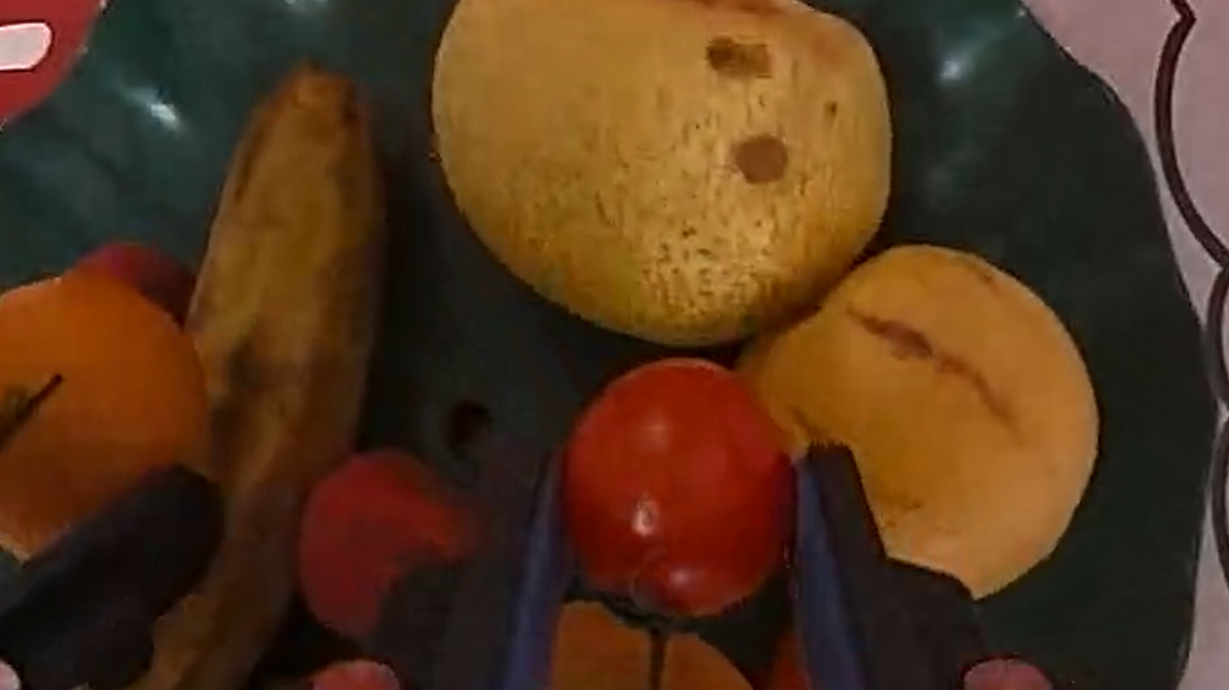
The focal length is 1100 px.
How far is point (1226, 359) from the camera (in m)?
0.184
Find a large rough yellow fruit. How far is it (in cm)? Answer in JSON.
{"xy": [660, 125], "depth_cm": 14.1}
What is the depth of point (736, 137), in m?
0.140
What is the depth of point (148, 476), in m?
0.126
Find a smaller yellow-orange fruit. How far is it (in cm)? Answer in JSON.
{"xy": [934, 393], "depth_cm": 13.4}
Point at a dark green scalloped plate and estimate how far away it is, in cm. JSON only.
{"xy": [1103, 105], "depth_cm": 17.7}
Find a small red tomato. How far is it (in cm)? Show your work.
Pixel: (680, 485)
Opposite edges: (679, 359), (679, 617)
Size in pixels = 617 - 359 = 258 px
True size ≈ 2.8 cm
Distance from the camera = focal length · true size / size in pixels = 1100 · 2.8 / 258 = 11.9 cm
